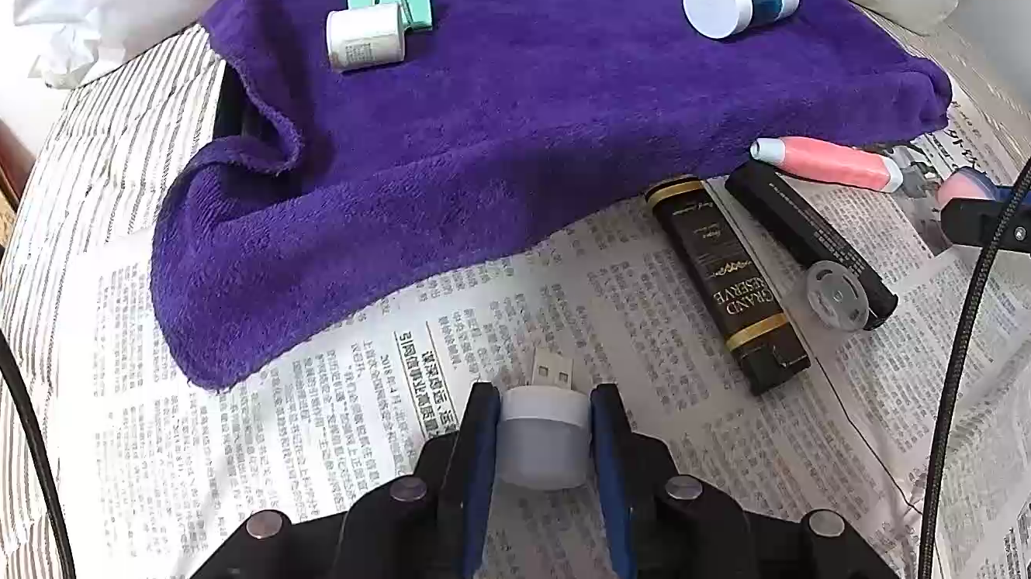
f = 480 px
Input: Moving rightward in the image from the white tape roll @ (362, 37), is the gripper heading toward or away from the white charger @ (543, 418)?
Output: toward
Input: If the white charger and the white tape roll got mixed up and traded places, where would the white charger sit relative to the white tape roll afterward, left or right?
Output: left
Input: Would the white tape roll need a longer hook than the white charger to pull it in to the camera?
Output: yes
